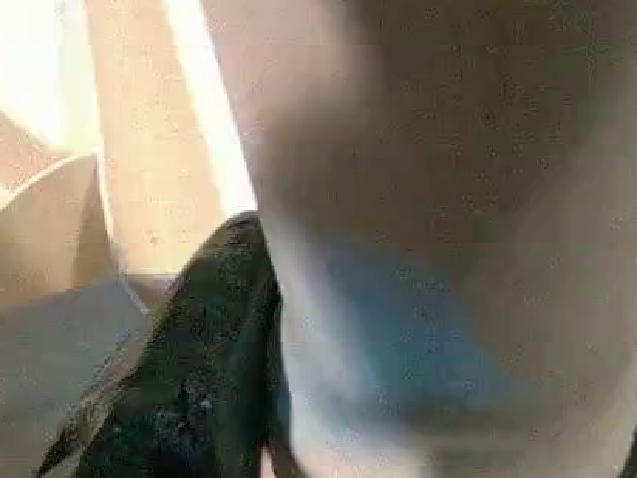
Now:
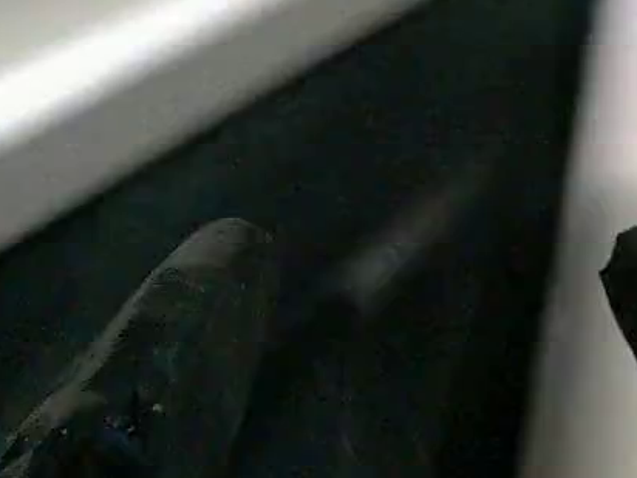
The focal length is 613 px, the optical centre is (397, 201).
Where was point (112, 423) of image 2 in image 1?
on the gripper
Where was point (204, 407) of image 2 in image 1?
on the gripper
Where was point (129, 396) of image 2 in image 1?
on the gripper
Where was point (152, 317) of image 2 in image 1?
on the gripper
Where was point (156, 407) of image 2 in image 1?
on the gripper
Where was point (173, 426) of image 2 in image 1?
on the gripper
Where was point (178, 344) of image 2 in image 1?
on the gripper
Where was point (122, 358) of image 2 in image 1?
on the gripper
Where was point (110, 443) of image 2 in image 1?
on the gripper
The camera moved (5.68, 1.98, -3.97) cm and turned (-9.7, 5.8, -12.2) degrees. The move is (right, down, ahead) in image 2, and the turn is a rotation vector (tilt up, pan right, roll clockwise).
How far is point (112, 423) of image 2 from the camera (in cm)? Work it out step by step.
Match in image 1: it moves with the camera, so can't triangulate
Depth by eye: about 5.6 cm
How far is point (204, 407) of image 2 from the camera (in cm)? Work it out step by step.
Match in image 1: it moves with the camera, so can't triangulate
Depth by eye: about 7.0 cm
